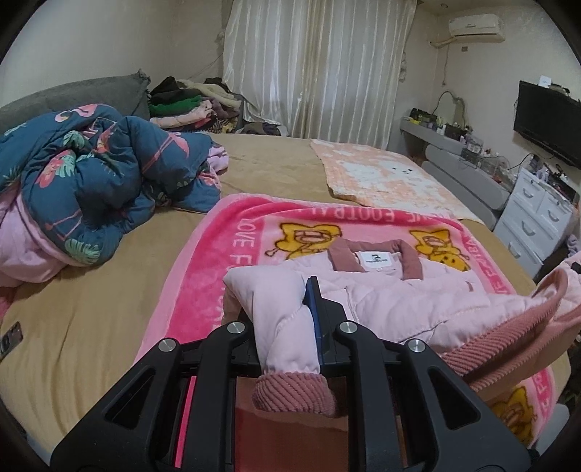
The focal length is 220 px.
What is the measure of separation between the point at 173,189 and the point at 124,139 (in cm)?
23.5

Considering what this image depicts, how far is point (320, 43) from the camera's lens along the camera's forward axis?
184.9cm

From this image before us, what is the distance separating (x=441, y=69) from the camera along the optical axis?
1.84 metres

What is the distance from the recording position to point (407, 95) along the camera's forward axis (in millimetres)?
2227

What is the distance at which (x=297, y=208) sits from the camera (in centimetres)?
66.5

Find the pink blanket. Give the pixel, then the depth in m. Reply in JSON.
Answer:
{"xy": [203, 276], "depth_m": 0.452}

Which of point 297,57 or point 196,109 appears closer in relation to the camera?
point 196,109

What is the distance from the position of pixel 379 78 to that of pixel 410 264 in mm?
2642

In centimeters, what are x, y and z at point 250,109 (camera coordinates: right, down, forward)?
(-46.0, -142.0, 231.0)

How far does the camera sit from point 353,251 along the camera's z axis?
1.720 ft

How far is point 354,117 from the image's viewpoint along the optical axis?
2432mm

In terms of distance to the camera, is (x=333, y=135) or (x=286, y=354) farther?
(x=333, y=135)

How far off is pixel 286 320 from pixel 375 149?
5.713 ft

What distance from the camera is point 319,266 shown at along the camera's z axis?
45.8 centimetres

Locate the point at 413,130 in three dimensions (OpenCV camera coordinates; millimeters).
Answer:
(1515, -1234, 2241)

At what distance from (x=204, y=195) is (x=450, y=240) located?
83.6 cm

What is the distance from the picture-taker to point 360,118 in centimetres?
243.7

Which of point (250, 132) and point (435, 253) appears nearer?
point (435, 253)
